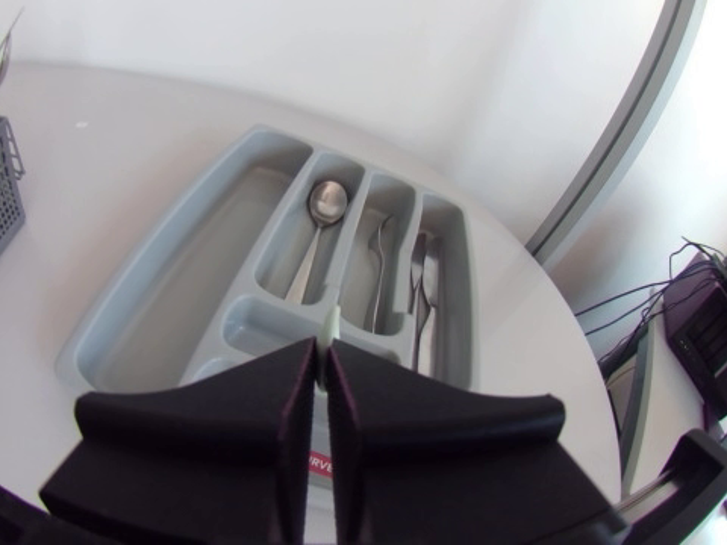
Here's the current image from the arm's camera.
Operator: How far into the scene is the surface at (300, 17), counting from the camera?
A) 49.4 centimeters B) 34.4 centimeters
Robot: A) 49.4 centimeters
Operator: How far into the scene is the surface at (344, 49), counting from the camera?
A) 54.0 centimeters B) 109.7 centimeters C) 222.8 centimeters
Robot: A) 54.0 centimeters
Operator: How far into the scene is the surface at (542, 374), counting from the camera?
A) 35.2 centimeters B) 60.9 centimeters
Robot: A) 35.2 centimeters
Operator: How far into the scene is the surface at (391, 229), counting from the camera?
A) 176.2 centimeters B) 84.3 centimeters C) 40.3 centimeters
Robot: C) 40.3 centimeters
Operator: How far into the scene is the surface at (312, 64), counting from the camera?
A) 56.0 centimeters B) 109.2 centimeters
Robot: A) 56.0 centimeters
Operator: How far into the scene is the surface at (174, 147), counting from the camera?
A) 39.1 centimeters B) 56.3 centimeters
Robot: A) 39.1 centimeters
